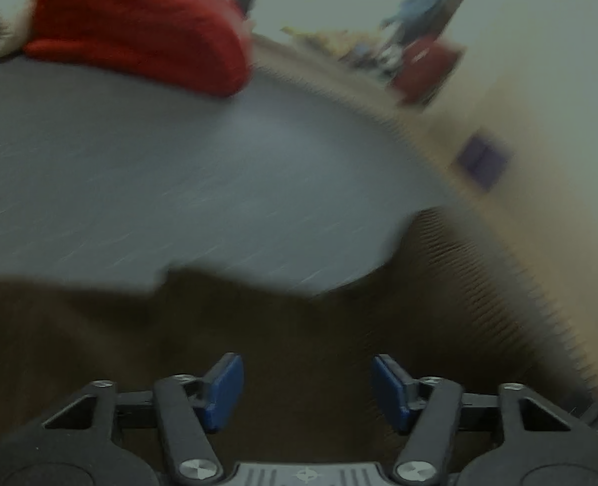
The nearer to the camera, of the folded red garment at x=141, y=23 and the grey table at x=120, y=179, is the grey table.
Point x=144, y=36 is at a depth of 666 mm.
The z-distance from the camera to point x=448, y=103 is 1675 mm.
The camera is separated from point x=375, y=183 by 899 mm.
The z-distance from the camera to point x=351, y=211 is 710 mm.
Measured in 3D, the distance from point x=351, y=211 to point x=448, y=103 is 1334 mm.
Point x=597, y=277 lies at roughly 1103 mm from the camera.
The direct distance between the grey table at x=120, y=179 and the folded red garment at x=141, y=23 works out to 427 mm.
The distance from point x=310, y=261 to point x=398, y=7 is 1851 mm.
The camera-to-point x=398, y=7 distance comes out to 1688 mm.
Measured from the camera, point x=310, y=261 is 519 mm away.
